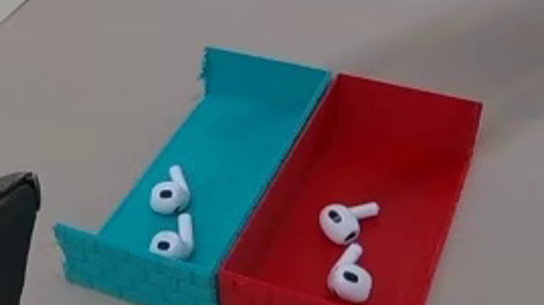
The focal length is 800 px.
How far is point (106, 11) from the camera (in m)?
0.503
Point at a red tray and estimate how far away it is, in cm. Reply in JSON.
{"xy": [393, 146], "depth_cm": 38.2}
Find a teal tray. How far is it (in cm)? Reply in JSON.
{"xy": [235, 138], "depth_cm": 39.2}
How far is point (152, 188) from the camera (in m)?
0.366
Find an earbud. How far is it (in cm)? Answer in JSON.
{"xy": [338, 219], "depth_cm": 34.0}
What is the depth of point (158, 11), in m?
0.499
